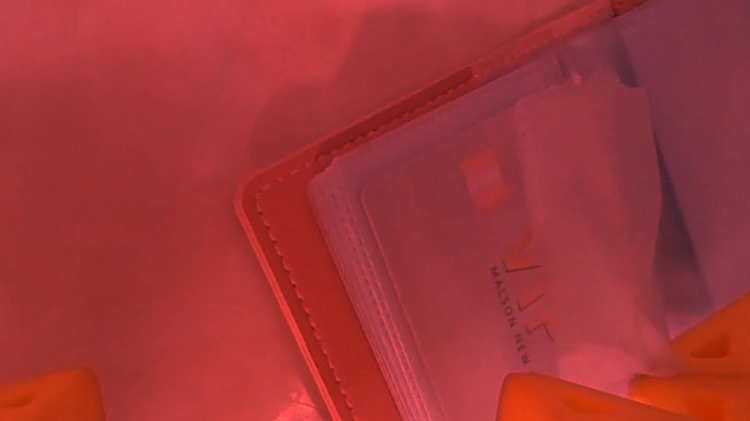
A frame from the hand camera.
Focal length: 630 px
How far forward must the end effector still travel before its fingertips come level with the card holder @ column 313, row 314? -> 1.1 in
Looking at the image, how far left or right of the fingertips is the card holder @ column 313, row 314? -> 0.1 in to the right
